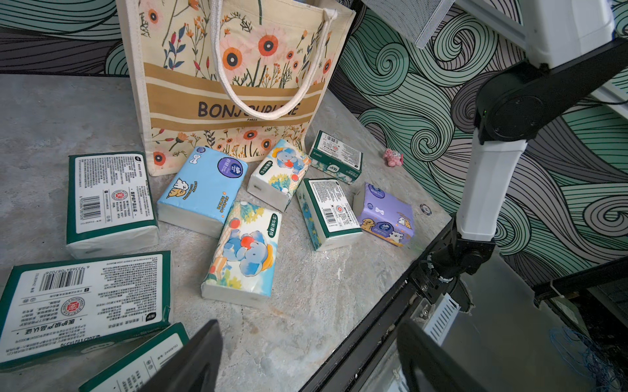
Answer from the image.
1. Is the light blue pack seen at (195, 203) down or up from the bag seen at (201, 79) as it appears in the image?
down
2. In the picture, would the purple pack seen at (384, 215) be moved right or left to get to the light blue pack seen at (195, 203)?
left
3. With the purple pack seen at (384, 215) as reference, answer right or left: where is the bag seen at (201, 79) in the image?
left
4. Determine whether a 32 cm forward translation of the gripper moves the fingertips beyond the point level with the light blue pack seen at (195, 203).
yes
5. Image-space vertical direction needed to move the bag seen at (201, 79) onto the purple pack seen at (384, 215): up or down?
down
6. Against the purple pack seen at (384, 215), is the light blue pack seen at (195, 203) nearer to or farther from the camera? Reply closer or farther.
closer
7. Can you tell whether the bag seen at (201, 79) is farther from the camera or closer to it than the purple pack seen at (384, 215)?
closer
